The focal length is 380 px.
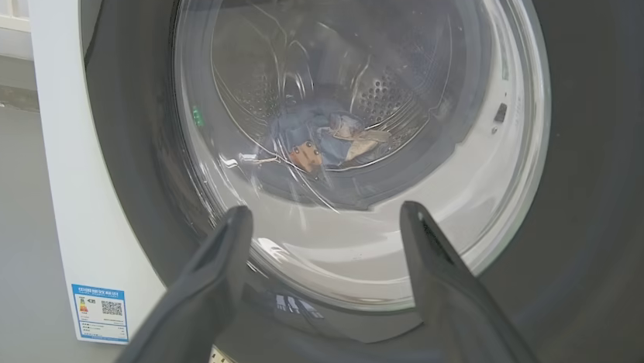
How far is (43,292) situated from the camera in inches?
24.58

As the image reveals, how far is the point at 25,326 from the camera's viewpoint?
0.571 meters

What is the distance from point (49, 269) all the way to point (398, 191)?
61.1cm

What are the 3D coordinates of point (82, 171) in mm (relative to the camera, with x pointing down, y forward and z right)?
(-10, 409, -255)

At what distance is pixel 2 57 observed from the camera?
3.537 feet

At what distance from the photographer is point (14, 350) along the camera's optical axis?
54.0 centimetres

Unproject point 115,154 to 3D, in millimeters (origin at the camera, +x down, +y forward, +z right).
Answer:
(-26, 365, -197)

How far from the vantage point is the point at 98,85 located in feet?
1.090

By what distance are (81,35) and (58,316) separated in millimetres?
479

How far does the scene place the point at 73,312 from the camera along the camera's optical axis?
52.8 centimetres

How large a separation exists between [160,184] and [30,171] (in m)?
0.686

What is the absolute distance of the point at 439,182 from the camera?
42.6 cm

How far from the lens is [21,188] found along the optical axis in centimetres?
80.8
